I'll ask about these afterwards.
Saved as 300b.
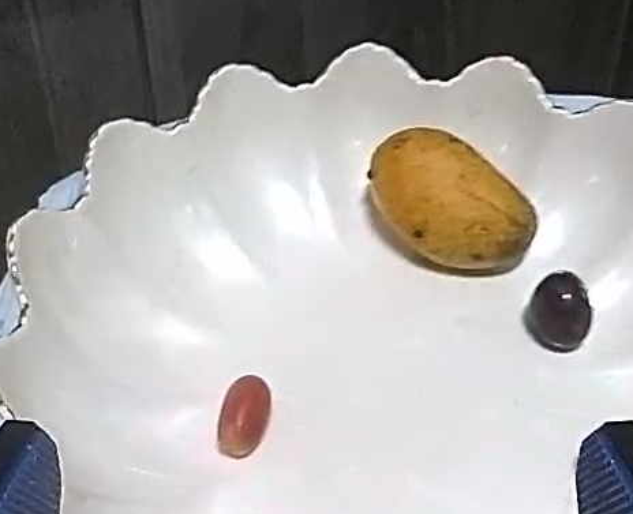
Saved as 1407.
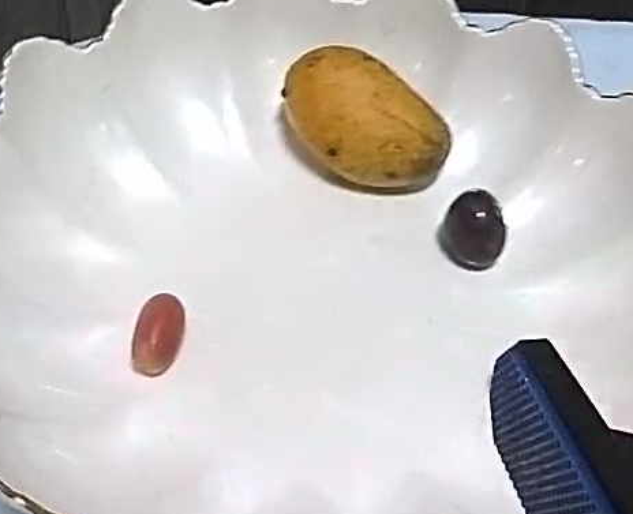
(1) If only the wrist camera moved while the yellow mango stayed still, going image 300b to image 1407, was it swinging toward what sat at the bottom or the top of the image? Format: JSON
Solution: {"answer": "the bottom"}
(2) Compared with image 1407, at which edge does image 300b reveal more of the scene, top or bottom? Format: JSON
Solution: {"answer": "top"}
